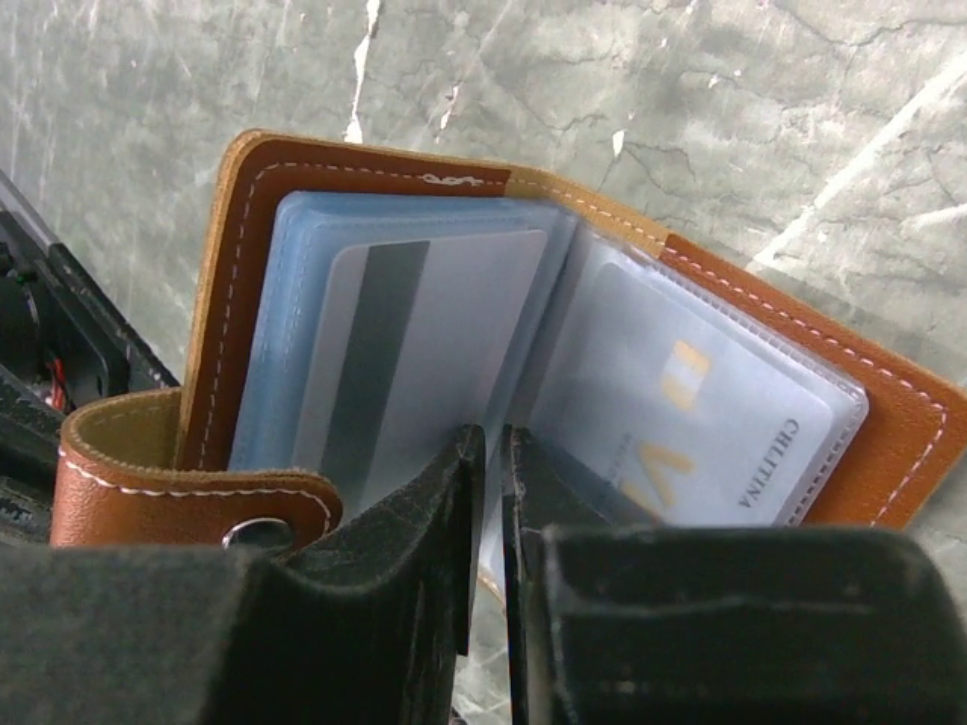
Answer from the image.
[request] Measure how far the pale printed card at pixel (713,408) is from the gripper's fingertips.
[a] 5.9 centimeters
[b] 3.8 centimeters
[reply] [a] 5.9 centimeters
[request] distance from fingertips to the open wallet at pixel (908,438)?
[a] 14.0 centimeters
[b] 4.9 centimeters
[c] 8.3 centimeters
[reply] [c] 8.3 centimeters
